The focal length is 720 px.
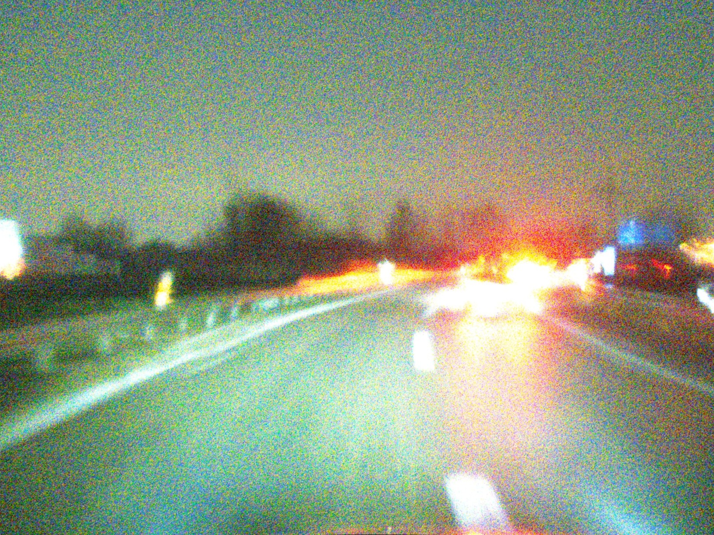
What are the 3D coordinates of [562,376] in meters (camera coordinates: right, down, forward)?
(3.12, 1.58, 10.87)

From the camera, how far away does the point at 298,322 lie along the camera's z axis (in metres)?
20.1

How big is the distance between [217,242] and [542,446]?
133ft

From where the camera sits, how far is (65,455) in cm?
585

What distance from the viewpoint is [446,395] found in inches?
350

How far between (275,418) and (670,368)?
297 inches

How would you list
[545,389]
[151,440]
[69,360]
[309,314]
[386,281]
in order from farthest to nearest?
1. [386,281]
2. [309,314]
3. [69,360]
4. [545,389]
5. [151,440]

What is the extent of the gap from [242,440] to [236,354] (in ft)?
19.9

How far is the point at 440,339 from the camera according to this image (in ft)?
51.2

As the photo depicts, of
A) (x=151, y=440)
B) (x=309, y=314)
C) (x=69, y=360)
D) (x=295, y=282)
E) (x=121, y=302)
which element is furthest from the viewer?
(x=295, y=282)

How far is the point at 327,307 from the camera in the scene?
2662 cm

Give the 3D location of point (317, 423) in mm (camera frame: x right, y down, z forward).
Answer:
(-396, 1485, 7219)

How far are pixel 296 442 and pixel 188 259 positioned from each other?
40.4m

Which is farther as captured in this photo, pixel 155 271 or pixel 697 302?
pixel 697 302

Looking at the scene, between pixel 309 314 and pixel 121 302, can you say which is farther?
pixel 121 302

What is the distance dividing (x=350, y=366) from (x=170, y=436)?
5060 mm

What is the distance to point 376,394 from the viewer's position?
8996mm

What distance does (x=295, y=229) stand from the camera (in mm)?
37555

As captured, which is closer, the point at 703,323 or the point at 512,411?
the point at 512,411

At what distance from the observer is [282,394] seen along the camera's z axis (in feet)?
28.8

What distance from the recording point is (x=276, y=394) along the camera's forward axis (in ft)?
28.5

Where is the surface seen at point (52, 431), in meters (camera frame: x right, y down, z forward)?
(-2.80, 1.44, 6.70)

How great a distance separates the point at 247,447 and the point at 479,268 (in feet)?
48.9
